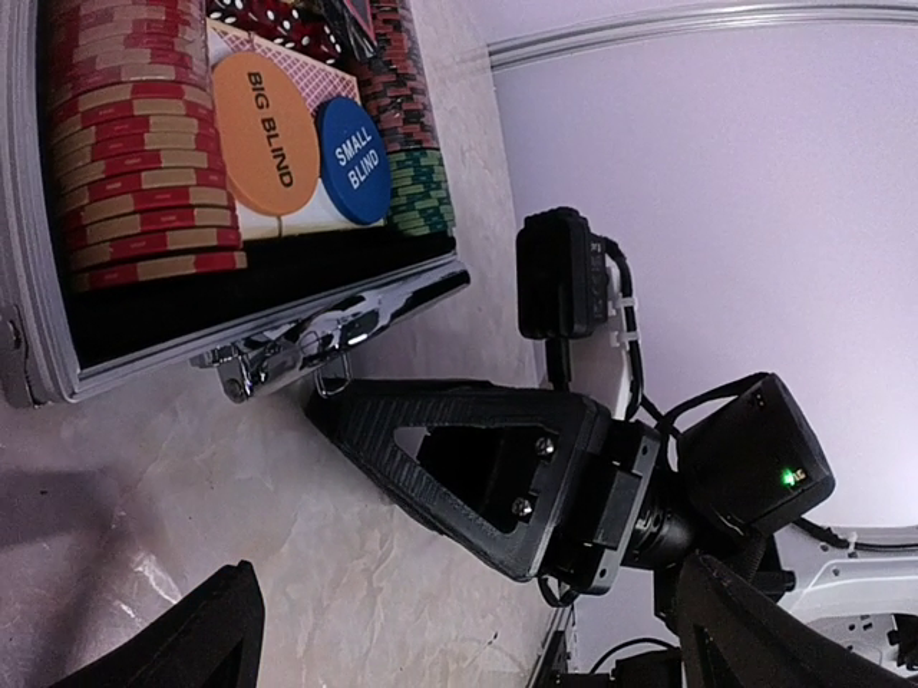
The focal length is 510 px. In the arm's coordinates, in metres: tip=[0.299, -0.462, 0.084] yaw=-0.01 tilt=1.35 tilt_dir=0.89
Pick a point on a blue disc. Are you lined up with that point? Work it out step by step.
Blue disc: pixel (355, 164)
Going straight down, the gripper lands at: (208, 572)
Offset right in the image ≈ 0.007 m
Offset up in the image ≈ 0.134 m
Image right, in the arm's axes = (cos(yaw), sin(yaw)) = (cos(-0.01), sin(-0.01)) = (1.000, -0.010)
Image up, in the arm's axes = (-sin(yaw), cos(yaw)) = (0.010, 1.000)
Move = offset right × image right + offset up × image up = 0.007 × (1.000, -0.010) + 0.134 × (0.010, 1.000) = (0.008, 0.134) m
Target = tip + move = (0.299, -0.462) + (0.008, 0.134) = (0.307, -0.328) m
Length of the move = √(0.008² + 0.134²) = 0.134 m
Lined up (within 0.02 m)? 0.134 ≥ 0.02, so no
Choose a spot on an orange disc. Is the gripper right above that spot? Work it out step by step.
Orange disc: pixel (266, 125)
Going straight down, the gripper lands at: (208, 572)
Offset right in the image ≈ -0.037 m, after correcting for the viewing angle (in raw pixels, the point is right of the landing spot)
Offset up in the image ≈ 0.112 m
Image right, in the arm's axes = (cos(yaw), sin(yaw)) = (cos(-0.01), sin(-0.01)) = (1.000, -0.010)
Image up, in the arm's axes = (-sin(yaw), cos(yaw)) = (0.010, 1.000)
Move = offset right × image right + offset up × image up = -0.037 × (1.000, -0.010) + 0.112 × (0.010, 1.000) = (-0.036, 0.112) m
Target = tip + move = (0.299, -0.462) + (-0.036, 0.112) = (0.263, -0.350) m
Length of the move = √((-0.036)² + 0.112²) = 0.118 m
Lined up (within 0.02 m)? 0.118 ≥ 0.02, so no
